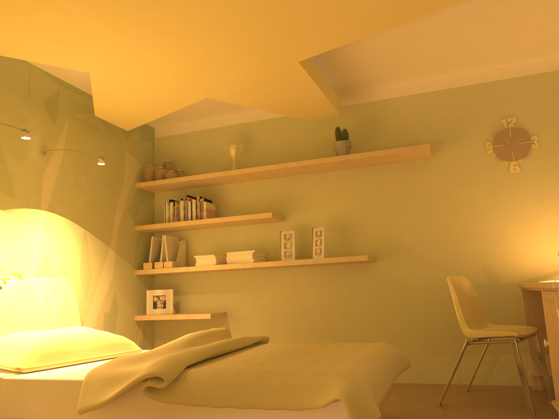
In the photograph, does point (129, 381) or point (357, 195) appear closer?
point (129, 381)

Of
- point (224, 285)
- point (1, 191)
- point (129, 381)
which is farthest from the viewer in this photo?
point (224, 285)

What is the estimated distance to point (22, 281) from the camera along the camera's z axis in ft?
10.2

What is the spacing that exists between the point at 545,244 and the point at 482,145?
87 cm

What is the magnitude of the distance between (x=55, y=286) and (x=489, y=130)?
341 centimetres

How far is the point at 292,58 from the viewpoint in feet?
9.84

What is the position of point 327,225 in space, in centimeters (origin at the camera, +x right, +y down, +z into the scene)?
(41, 13, 410)

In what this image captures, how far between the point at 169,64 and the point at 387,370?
2.18 meters

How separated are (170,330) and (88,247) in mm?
1154

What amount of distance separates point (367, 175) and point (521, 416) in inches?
81.8

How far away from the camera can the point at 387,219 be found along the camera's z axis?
3937mm

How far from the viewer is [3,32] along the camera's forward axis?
2.59m

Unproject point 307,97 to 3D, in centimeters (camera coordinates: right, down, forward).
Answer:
(21, -84, 363)

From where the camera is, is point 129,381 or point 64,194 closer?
point 129,381

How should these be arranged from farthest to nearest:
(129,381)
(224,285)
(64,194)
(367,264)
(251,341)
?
1. (224,285)
2. (367,264)
3. (64,194)
4. (251,341)
5. (129,381)

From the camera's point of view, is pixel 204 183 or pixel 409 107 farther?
pixel 204 183

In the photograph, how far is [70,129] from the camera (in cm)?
374

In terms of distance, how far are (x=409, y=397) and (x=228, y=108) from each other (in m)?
2.82

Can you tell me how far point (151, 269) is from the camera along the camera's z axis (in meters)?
4.28

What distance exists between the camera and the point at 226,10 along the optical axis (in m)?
2.47

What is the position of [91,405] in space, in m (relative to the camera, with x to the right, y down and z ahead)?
(-0.75, 0.79, 1.95)

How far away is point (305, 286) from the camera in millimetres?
4087

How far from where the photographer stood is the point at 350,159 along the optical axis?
381 centimetres
